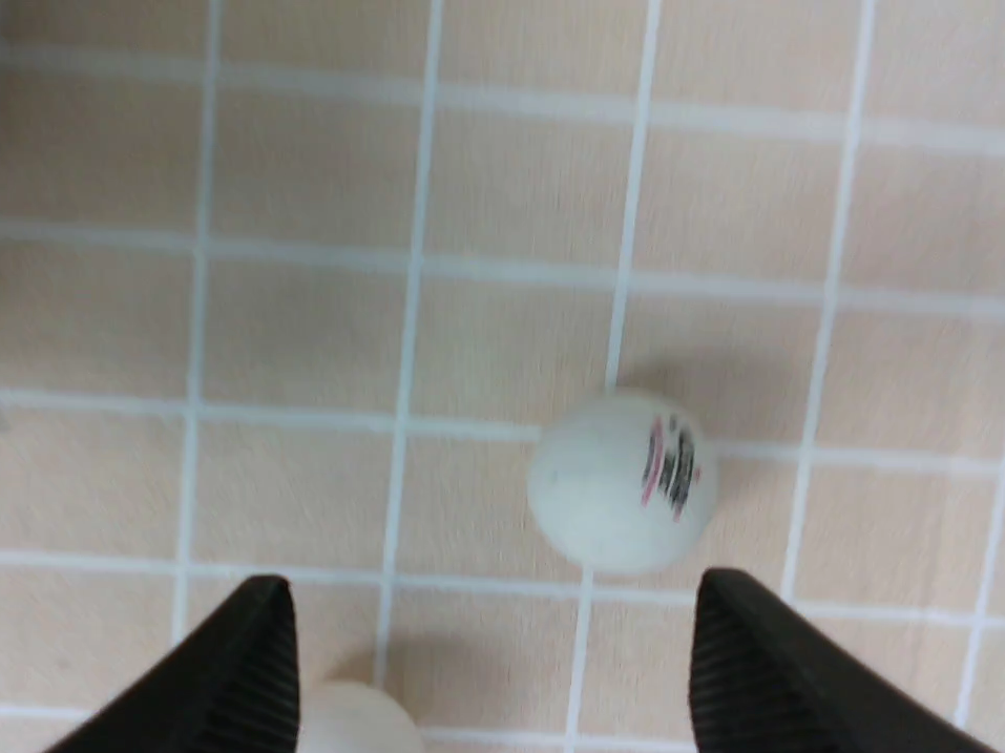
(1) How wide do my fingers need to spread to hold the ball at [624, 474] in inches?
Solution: 1.5 inches
